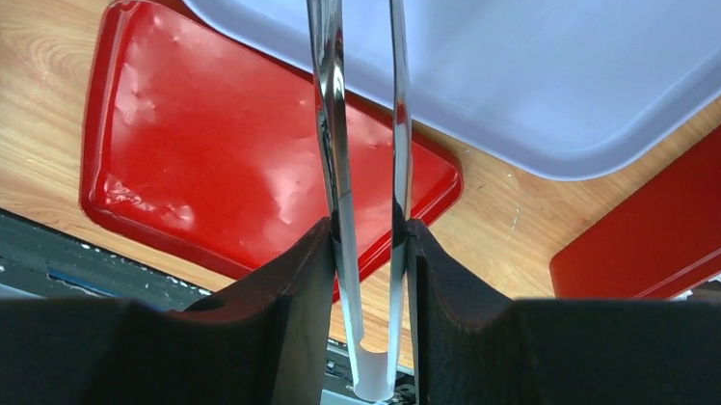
- fingers to the red lid seen at (203, 177) forward along the tool axis: 7.6 cm
- sideways move to the red lid seen at (203, 177): Left: 10.6 cm
